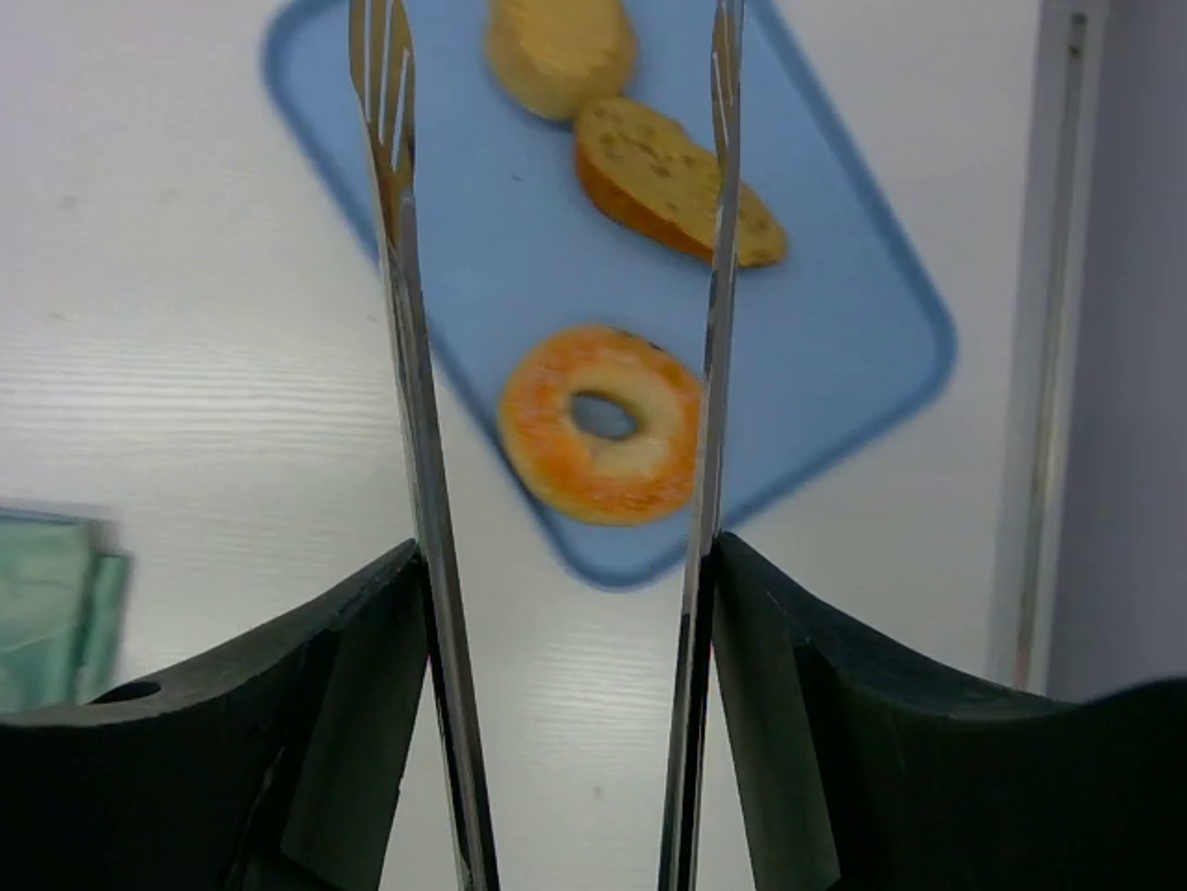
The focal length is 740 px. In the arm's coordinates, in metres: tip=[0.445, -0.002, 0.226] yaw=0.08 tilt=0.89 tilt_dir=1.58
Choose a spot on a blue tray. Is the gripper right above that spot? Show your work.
Blue tray: at (842, 329)
Where the gripper would land: (553, 502)
Gap right in the picture: about 0.138 m
Gap up in the picture: about 0.078 m
Picture right, in the arm's axes = (cos(yaw), sin(yaw)) = (cos(0.08), sin(0.08)) = (0.997, 0.080)
Picture up, in the arm's axes = (-sin(yaw), cos(yaw)) = (-0.080, 0.997)
Move = gap right * picture right + gap up * picture up = 0.138 * (0.997, 0.080) + 0.078 * (-0.080, 0.997) = (0.131, 0.089) m
Goal = tip + move = (0.445, -0.002) + (0.131, 0.089) = (0.576, 0.087) m
Distance to move = sqrt(0.131^2 + 0.089^2) = 0.158 m
Lined up (within 0.02 m)? 0.158 >= 0.02, so no
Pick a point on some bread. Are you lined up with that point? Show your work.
Bread: at (559, 54)
Where the gripper would land: (553, 502)
Gap right in the picture: about 0.003 m
Gap up in the picture: about 0.181 m
Picture right, in the arm's axes = (cos(yaw), sin(yaw)) = (cos(0.08), sin(0.08)) = (0.997, 0.080)
Picture up, in the arm's axes = (-sin(yaw), cos(yaw)) = (-0.080, 0.997)
Move = gap right * picture right + gap up * picture up = 0.003 * (0.997, 0.080) + 0.181 * (-0.080, 0.997) = (-0.011, 0.181) m
Goal = tip + move = (0.445, -0.002) + (-0.011, 0.181) = (0.434, 0.179) m
Distance to move = sqrt((-0.011)^2 + 0.181^2) = 0.181 m
Lined up (within 0.02 m)? 0.181 >= 0.02, so no
